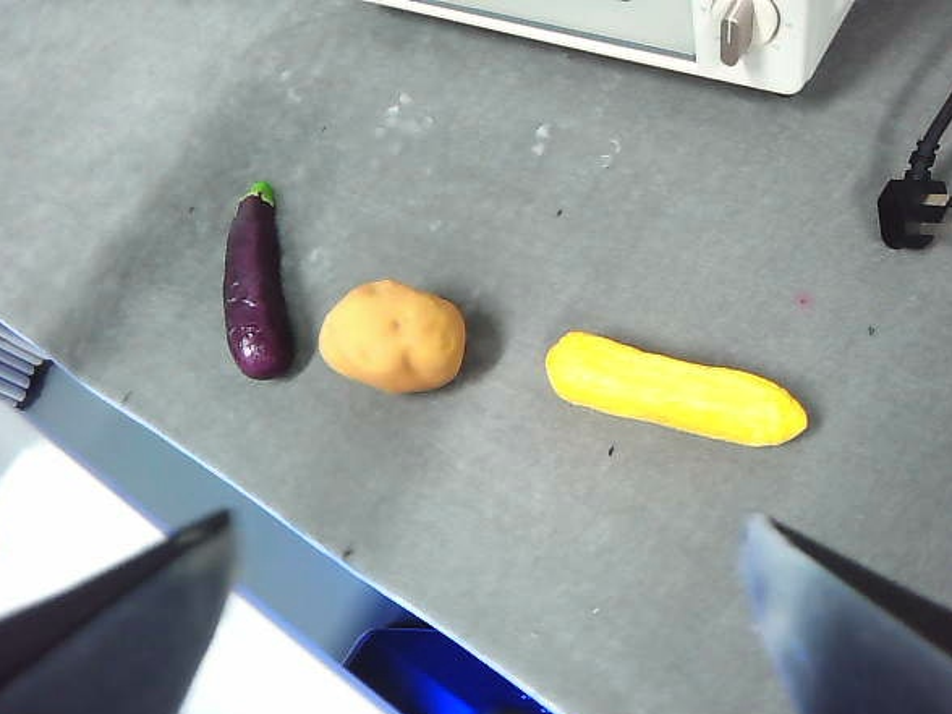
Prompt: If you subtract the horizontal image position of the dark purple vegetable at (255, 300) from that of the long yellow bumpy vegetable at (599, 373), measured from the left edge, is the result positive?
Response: yes

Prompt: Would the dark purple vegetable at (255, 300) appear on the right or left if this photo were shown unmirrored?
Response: left

